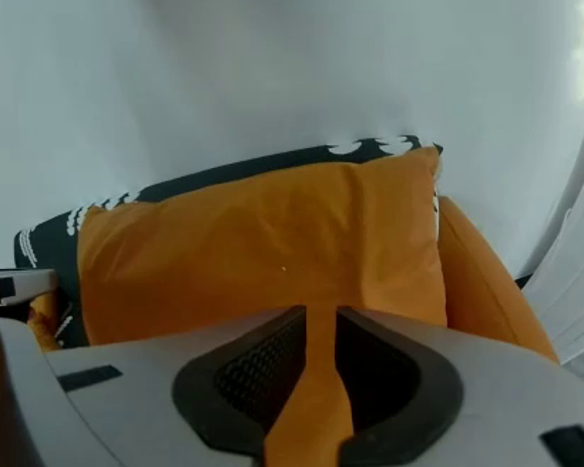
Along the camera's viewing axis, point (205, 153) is 30 centimeters out.
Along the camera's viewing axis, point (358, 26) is 17 centimeters out.
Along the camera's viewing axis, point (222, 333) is 9 centimeters out.
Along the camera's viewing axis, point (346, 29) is 17 centimeters out.
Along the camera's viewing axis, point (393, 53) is 18 centimeters out.
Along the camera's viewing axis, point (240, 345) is 8 centimeters out.
